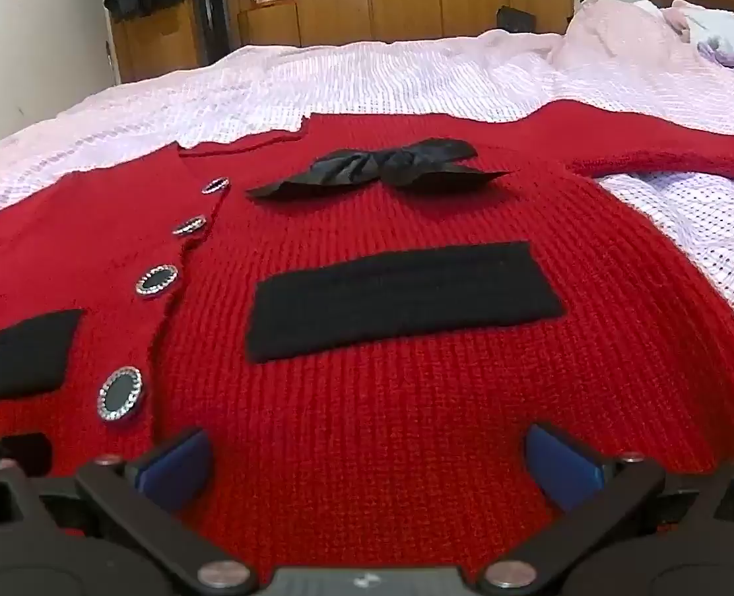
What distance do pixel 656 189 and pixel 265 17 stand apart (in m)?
2.94

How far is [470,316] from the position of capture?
15.6 centimetres

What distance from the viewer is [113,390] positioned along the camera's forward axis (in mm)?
146

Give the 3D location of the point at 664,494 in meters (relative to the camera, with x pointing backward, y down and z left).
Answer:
(-0.073, 0.036, -0.055)

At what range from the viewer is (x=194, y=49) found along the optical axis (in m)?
2.72

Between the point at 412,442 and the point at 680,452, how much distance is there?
0.253ft

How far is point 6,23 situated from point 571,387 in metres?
3.06

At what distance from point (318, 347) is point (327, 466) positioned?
0.04 m

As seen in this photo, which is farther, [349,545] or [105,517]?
[349,545]

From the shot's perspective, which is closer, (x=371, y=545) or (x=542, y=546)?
(x=542, y=546)

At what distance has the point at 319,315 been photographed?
0.17 meters

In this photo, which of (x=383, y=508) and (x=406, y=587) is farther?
(x=383, y=508)

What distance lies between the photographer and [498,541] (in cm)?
10.3

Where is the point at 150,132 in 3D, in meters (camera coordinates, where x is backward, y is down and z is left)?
(-0.519, -0.199, 0.255)

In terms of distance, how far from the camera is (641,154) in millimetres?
279

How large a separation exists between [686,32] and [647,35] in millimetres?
189

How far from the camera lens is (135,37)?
2.72 m

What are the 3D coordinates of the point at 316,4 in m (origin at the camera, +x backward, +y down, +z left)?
(-2.433, -1.676, 0.287)

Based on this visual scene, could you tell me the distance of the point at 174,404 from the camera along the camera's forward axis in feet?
0.47

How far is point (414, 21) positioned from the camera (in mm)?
2442

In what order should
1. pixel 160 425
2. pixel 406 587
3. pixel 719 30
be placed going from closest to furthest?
pixel 406 587, pixel 160 425, pixel 719 30

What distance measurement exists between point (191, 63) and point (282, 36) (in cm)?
65.4

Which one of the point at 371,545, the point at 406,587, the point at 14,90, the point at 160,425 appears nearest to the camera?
the point at 406,587
